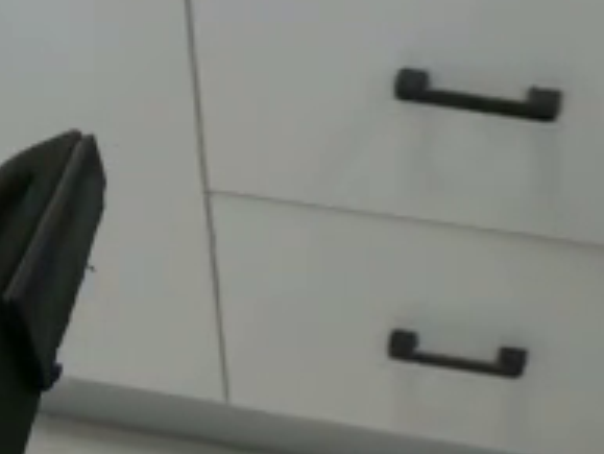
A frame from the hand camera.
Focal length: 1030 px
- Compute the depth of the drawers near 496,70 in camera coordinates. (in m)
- 0.630 meters
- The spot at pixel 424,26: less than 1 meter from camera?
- yes
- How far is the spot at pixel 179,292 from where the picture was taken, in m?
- 0.808 meters
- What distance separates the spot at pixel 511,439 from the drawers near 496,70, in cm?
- 32.3 centimeters
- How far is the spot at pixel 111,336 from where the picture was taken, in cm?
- 85.4 centimeters
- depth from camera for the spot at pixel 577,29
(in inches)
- 23.7 inches
